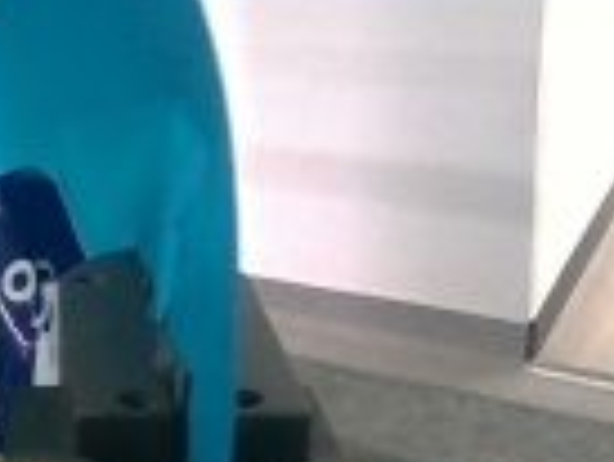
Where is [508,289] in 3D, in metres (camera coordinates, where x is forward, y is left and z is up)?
(1.796, -0.330, -0.103)

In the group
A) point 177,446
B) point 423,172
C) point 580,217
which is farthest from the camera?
point 580,217

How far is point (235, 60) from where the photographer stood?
71.32 inches

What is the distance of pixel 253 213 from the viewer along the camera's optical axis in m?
1.94

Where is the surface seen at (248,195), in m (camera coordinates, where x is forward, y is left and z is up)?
(1.919, 0.118, 0.068)

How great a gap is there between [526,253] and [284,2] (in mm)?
586

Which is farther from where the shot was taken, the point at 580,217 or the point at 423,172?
the point at 580,217

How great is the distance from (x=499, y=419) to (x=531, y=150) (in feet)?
1.41

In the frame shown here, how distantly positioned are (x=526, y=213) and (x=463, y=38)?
0.31 meters

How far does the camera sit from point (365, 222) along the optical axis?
6.055ft

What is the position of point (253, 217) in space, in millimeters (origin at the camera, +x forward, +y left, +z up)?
(1939, 110, 25)

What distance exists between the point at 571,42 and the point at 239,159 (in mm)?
587

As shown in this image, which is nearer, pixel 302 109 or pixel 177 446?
pixel 177 446

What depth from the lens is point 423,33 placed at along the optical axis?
166.1 cm

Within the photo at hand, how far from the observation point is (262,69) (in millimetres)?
1799

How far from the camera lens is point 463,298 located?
1834 millimetres

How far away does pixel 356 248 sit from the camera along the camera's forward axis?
1874 mm

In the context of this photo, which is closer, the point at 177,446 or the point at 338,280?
the point at 177,446

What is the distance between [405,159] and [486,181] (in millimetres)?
136

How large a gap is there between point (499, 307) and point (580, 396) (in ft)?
0.67

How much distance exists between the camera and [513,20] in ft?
5.26

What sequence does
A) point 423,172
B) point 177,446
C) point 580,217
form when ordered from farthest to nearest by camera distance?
point 580,217 → point 423,172 → point 177,446

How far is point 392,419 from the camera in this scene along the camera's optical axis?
165.8cm
